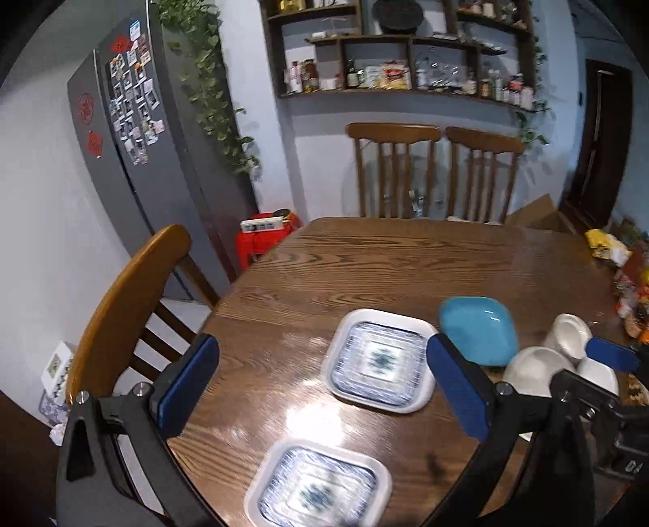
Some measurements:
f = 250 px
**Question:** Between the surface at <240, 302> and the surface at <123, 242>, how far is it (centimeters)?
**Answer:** approximately 138.0 cm

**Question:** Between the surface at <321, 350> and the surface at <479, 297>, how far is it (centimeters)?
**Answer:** approximately 26.7 cm

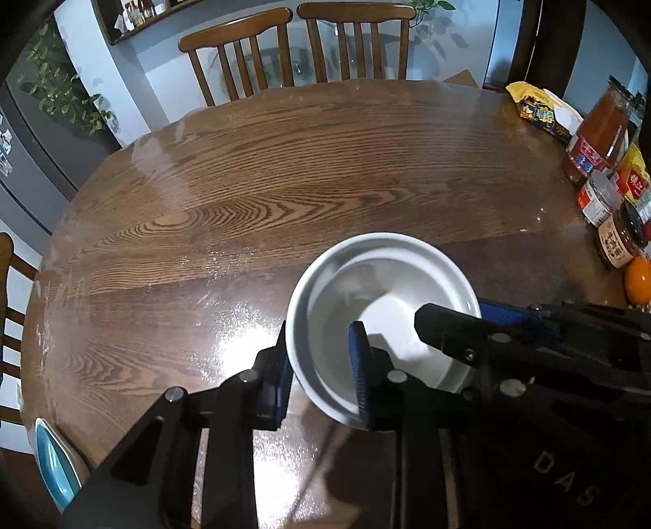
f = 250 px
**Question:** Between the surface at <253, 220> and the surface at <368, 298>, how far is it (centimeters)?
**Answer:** approximately 12.5 cm

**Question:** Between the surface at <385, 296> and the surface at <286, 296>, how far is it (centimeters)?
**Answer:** approximately 7.2 cm

